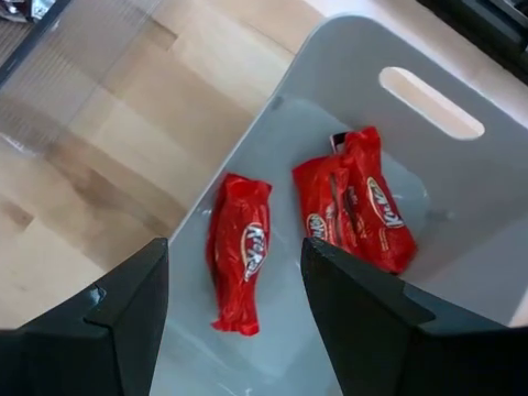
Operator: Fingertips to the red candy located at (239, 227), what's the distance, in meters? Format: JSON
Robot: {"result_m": 0.09}
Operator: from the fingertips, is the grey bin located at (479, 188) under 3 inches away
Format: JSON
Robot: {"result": false}
